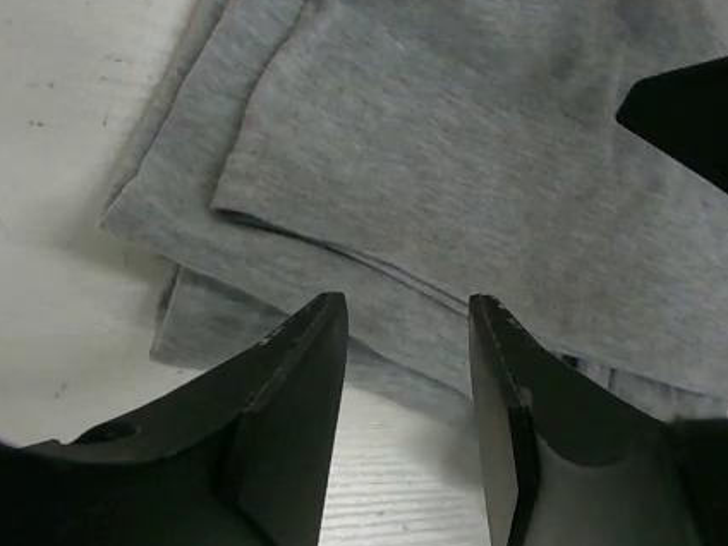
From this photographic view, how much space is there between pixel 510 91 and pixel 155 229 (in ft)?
0.371

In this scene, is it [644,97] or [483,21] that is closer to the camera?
[644,97]

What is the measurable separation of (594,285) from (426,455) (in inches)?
3.18

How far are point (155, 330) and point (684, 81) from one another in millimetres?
151

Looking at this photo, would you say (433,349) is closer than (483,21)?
No

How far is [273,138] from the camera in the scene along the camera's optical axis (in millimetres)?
183

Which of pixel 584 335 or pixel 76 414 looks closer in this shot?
pixel 76 414

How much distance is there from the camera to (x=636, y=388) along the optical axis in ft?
0.771

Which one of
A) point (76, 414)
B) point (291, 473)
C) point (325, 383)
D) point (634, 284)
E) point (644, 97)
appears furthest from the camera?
point (634, 284)

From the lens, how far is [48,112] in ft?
0.573

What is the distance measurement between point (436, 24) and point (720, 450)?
17.9 centimetres

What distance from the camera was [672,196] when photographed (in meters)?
0.230

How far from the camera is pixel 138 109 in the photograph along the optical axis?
183 mm

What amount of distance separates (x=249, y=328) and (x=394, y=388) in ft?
0.180

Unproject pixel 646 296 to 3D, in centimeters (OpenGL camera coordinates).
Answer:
(10.1, -0.8, -23.1)

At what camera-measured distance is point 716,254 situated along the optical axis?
24.2 cm

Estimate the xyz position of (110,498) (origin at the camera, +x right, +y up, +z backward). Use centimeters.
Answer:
(-1.8, -1.6, -4.9)

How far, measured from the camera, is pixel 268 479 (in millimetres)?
90

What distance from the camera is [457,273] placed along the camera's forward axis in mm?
206

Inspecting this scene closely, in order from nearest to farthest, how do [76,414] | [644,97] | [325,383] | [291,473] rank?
[291,473]
[325,383]
[644,97]
[76,414]

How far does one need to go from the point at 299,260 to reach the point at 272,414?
0.100 m

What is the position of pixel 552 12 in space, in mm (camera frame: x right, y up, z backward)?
(56, 77, -191)

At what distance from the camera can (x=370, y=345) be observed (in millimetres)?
206
